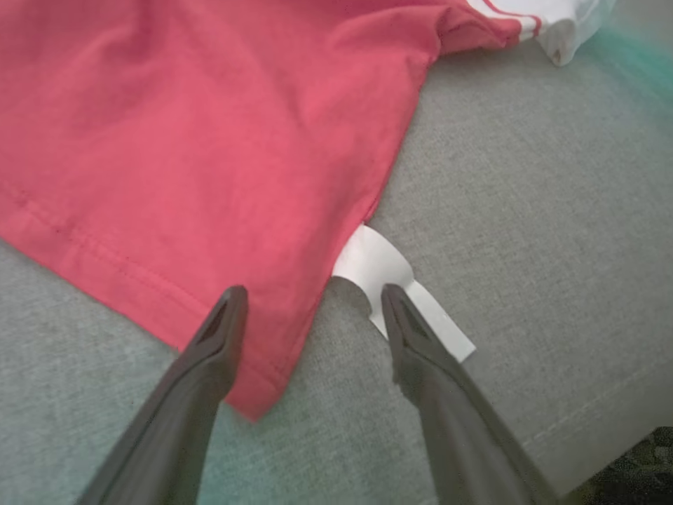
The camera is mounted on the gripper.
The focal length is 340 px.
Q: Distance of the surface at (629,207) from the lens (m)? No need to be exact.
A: 0.18
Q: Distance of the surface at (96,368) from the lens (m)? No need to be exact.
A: 0.10
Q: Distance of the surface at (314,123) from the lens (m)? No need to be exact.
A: 0.15
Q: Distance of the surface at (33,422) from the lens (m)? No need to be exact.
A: 0.09
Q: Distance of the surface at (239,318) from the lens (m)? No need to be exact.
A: 0.09
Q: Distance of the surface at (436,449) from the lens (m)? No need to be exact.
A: 0.07
